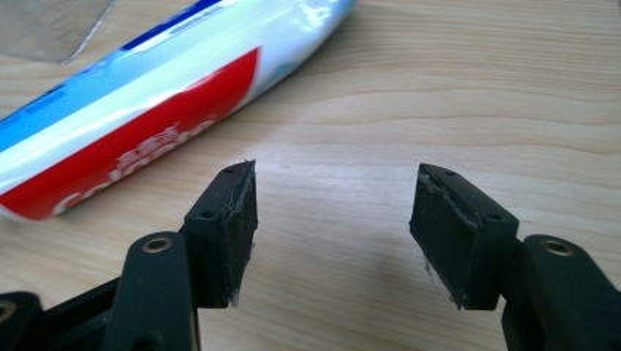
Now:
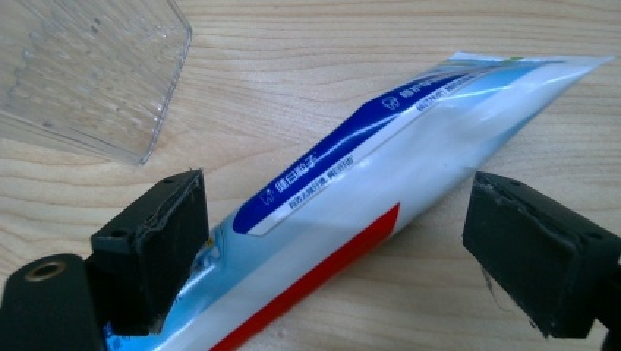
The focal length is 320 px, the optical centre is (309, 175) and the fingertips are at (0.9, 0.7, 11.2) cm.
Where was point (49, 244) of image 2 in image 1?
out of view
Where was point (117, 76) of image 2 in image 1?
out of view
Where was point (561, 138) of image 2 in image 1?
[404, 46]
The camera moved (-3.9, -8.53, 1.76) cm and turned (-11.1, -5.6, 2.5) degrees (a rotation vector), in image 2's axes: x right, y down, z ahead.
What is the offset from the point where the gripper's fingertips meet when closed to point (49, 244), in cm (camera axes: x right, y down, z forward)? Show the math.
In image 1: out of view, so can't triangulate
Depth ≈ 15.2 cm
Right of the camera ≈ -12.6 cm
Down from the camera ≈ 3.4 cm
Offset = (right, down, depth) − fingertips = (-12.6, 3.4, 15.2) − (0.9, 0.7, 11.2) = (-13.5, 2.7, 4.0) cm
Would the fingertips close on that exact spot? no
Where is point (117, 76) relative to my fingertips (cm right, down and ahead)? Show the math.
In image 1: out of view, so can't triangulate
Depth ≈ 12.6 cm
Right of the camera = (x − centre x) × depth ÷ focal length = (117 − 309) × 12.6 ÷ 320 = -7.6 cm
Down from the camera = (y − centre y) × depth ÷ focal length = (76 − 175) × 12.6 ÷ 320 = -3.9 cm
Offset = (right, down, depth) − fingertips = (-7.6, -3.9, 12.6) − (0.9, 0.7, 11.2) = (-8.5, -4.6, 1.4) cm
Would the fingertips close on that exact spot? no
